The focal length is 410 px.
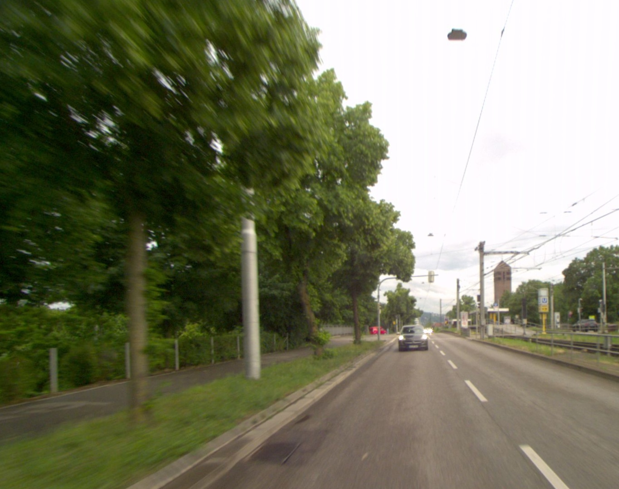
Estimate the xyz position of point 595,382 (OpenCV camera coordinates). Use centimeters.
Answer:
(713, 330, 863)

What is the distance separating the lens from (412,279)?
25119 millimetres

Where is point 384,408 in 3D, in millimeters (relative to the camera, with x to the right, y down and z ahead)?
(1435, 3168, 7629)

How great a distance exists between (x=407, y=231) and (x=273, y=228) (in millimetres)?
13672

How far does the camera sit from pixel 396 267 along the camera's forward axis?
83.9 ft

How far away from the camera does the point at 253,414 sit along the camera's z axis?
269 inches

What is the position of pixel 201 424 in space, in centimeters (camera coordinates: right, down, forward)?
(-147, 252, 602)

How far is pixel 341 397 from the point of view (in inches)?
366

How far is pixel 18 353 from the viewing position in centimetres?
2282

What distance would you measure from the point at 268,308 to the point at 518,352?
15.1 metres

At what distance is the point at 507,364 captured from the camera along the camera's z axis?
1350 cm

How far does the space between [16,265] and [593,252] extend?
8393 cm

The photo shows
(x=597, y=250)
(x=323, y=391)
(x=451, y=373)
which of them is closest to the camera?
(x=323, y=391)

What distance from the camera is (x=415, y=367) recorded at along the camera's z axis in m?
14.3

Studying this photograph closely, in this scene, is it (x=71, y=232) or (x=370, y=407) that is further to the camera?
(x=71, y=232)

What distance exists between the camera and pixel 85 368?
12.9 metres

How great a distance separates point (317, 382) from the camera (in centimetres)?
1073

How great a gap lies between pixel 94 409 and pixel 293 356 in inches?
480

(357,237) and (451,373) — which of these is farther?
(357,237)

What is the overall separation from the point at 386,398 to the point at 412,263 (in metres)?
17.2

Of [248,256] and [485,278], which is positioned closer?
[248,256]

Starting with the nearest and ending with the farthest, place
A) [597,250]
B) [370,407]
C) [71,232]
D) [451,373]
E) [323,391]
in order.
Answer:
1. [370,407]
2. [323,391]
3. [71,232]
4. [451,373]
5. [597,250]

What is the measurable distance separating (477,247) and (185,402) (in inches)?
1110
